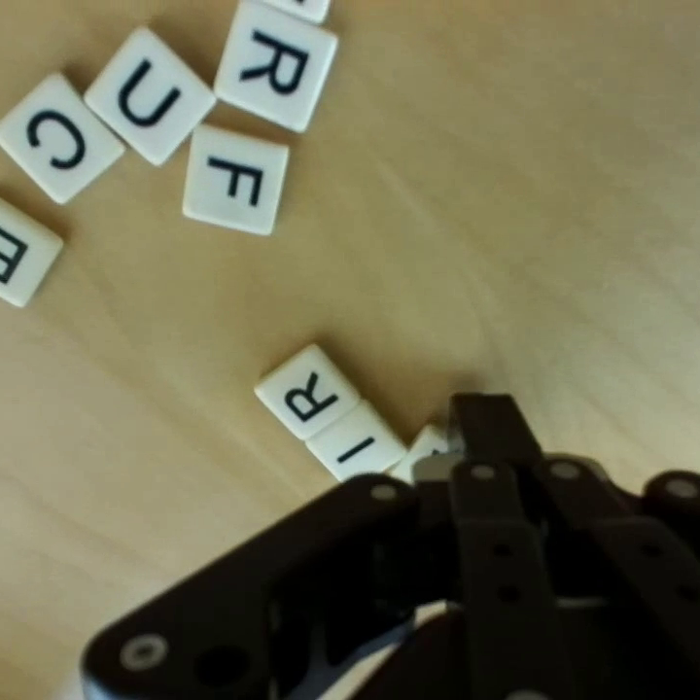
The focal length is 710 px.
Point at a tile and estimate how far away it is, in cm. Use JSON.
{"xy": [53, 137], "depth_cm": 13.9}
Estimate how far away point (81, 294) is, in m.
0.158
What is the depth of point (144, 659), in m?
0.084
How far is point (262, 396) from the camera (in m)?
0.168
